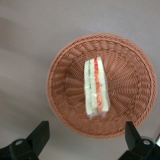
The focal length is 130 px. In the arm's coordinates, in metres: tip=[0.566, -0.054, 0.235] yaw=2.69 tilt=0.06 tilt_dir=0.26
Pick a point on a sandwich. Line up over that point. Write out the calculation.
Sandwich: at (96, 87)
Spot straight below the gripper: (94, 94)
Gap right in the image ≈ 0.004 m
Gap up in the image ≈ 0.012 m
Image right, in the arm's axes = (cos(yaw), sin(yaw)) = (cos(2.69), sin(2.69)) = (-0.900, 0.436)
Image up, in the arm's axes = (-sin(yaw), cos(yaw)) = (-0.436, -0.900)
Move = gap right × image right + gap up × image up = 0.004 × (-0.900, 0.436) + 0.012 × (-0.436, -0.900) = (-0.009, -0.009) m
Target = tip + move = (0.566, -0.054) + (-0.009, -0.009) = (0.557, -0.063) m
Distance to move = √((-0.009)² + (-0.009)²) = 0.013 m
Lined up before the move (within 0.02 m)? 0.013 < 0.02, so yes
